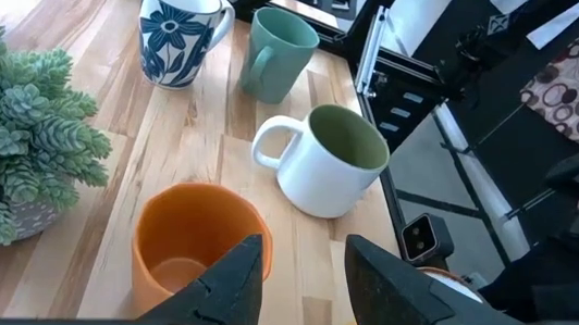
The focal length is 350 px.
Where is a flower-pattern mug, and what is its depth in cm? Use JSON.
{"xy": [185, 17], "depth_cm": 36.6}
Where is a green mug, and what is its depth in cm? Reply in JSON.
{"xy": [275, 74], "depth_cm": 46.1}
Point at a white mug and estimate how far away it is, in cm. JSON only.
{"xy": [331, 163], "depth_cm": 33.9}
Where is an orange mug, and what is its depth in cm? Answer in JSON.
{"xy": [198, 219], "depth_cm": 26.6}
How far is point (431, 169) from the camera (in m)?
2.338
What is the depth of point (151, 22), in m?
0.372
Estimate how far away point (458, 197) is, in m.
2.255
